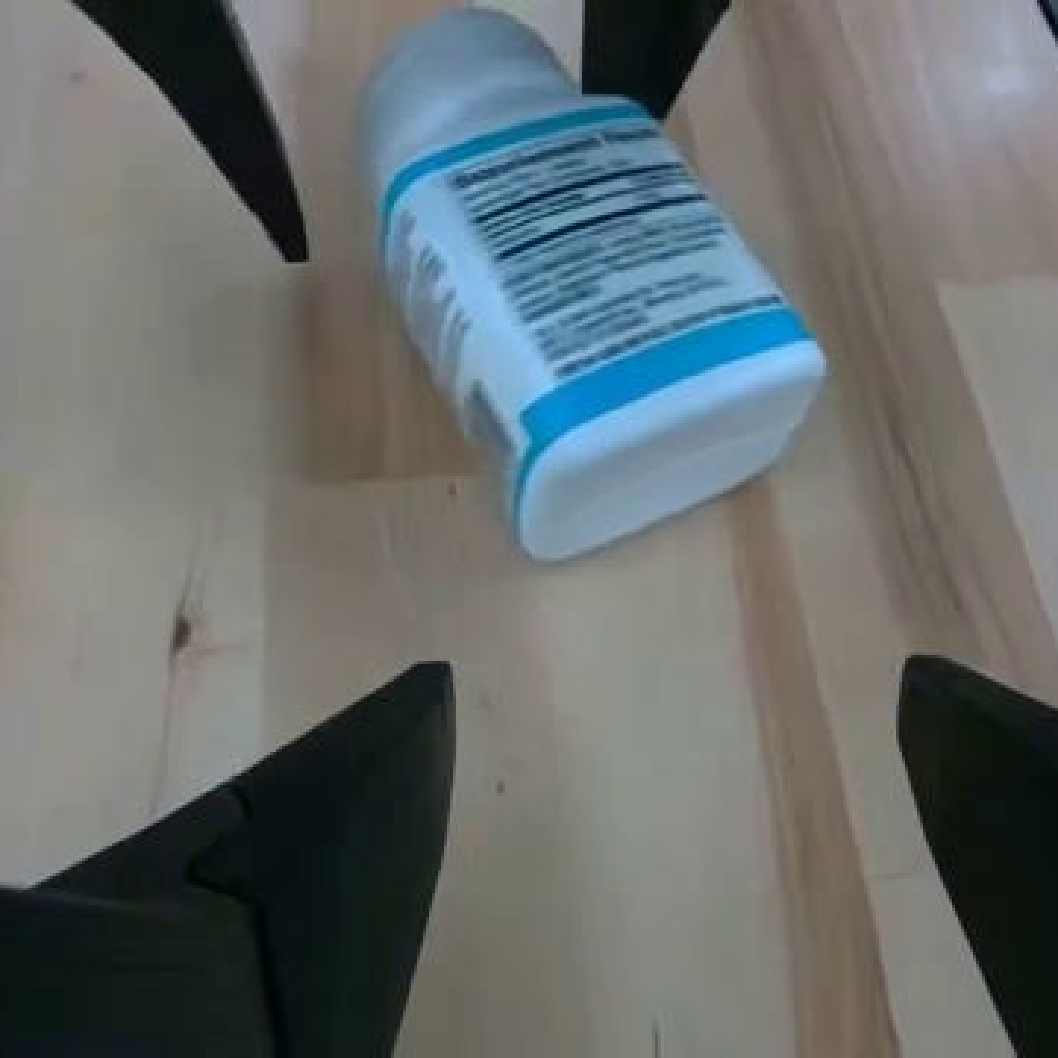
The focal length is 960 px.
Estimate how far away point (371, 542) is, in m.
0.16
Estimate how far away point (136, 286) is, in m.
0.17
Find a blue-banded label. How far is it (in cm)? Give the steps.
Location: (583, 280)
Endpoints: (433, 366), (701, 190)
Apparent size = sqrt((701 - 433)^2 + (366 - 190)^2) = 321 px
True size: about 4.9 cm
Depth = focal length * true size / apparent size = 960 * 4.9 / 321 = 14.7 cm
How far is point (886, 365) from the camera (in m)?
0.18
